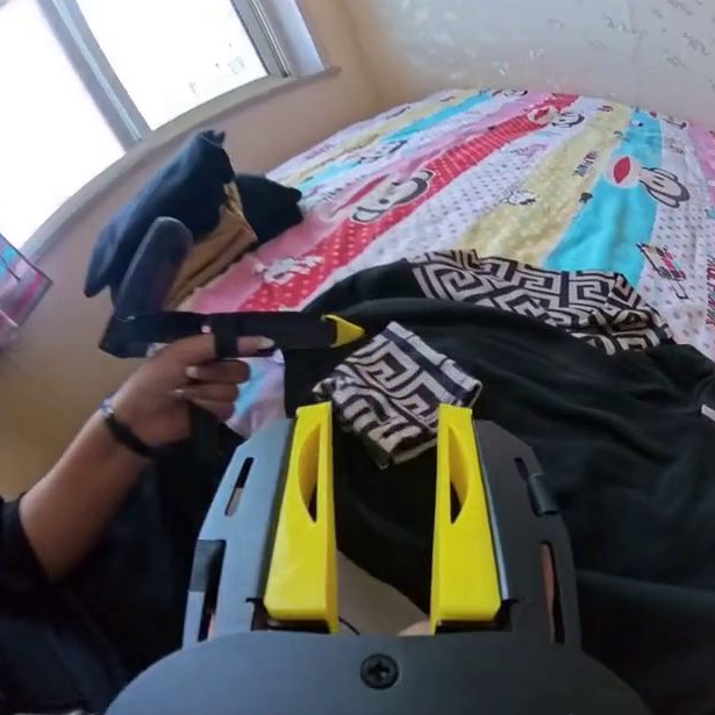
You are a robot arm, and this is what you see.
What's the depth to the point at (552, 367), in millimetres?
205 mm
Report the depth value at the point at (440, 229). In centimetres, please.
41.7 cm
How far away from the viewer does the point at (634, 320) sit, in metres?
0.223 m
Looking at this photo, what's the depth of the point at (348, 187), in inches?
25.0 in
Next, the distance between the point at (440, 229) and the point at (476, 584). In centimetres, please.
43.2 cm
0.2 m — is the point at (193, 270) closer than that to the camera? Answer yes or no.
no
